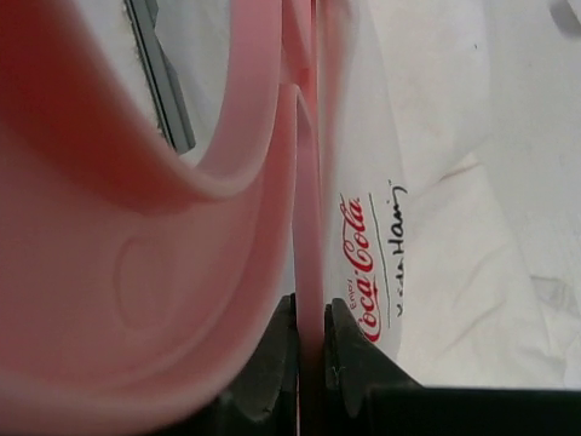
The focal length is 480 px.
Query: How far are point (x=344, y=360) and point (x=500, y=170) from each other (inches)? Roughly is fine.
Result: 10
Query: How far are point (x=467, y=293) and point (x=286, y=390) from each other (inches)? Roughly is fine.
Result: 10
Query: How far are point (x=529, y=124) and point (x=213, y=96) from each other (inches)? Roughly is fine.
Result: 9
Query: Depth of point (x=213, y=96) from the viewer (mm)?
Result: 343
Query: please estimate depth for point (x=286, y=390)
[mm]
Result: 79
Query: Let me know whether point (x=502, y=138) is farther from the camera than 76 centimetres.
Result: no
